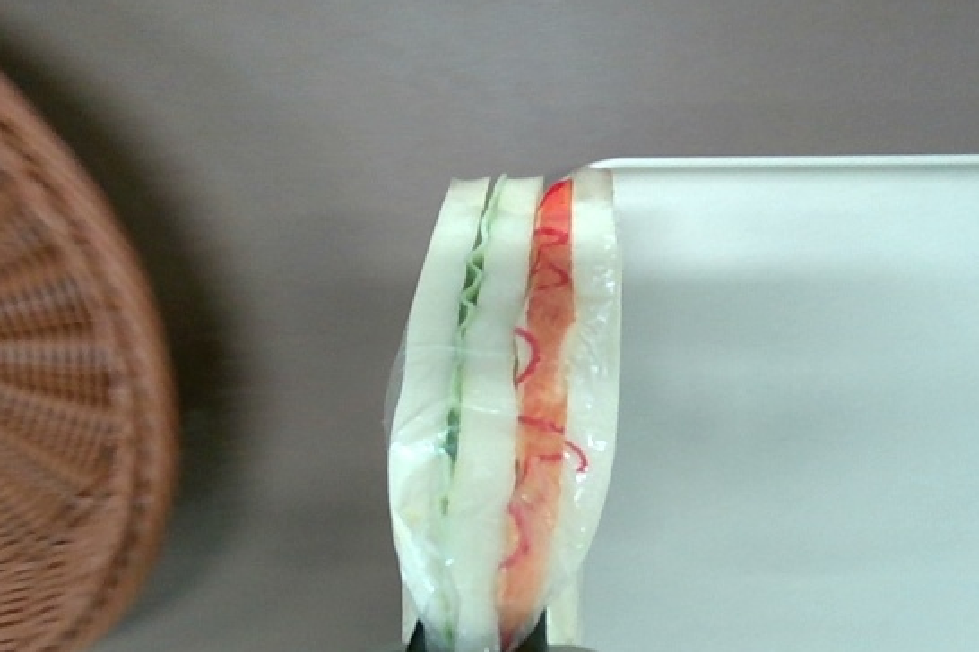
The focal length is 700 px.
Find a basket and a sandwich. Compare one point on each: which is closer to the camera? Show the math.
Basket: at (54, 420), depth ≈ 28.8 cm
Sandwich: at (502, 420), depth ≈ 14.3 cm
Compare the depths: 14.3 < 28.8
Answer: sandwich
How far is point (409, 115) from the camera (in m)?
0.262
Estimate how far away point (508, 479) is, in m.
0.139
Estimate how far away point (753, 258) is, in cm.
27.3
